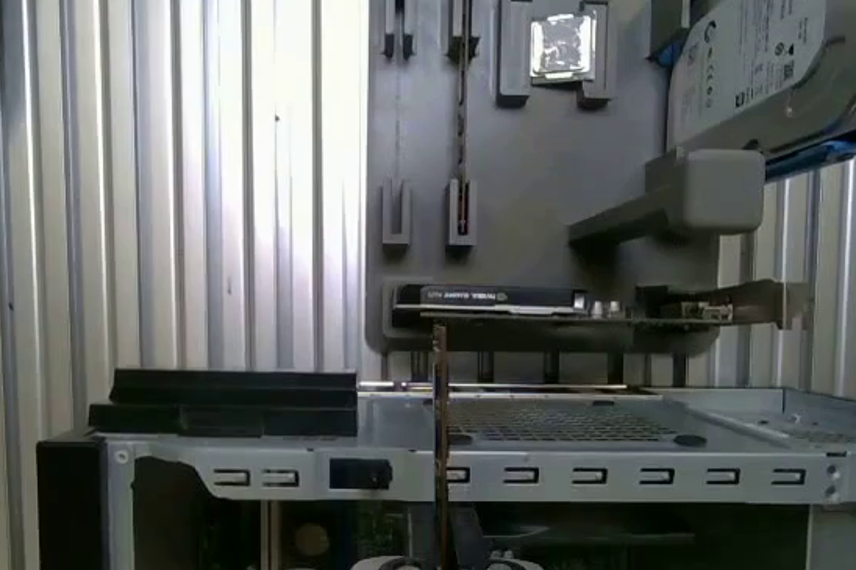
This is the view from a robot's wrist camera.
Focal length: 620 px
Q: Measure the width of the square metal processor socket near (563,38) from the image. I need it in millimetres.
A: Probably around 33 millimetres.
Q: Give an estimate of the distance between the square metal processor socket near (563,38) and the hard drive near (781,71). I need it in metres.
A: Somewhere around 0.12 metres.
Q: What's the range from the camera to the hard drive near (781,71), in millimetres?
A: Somewhere near 253 millimetres.
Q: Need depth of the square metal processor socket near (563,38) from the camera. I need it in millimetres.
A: Maybe 334 millimetres.
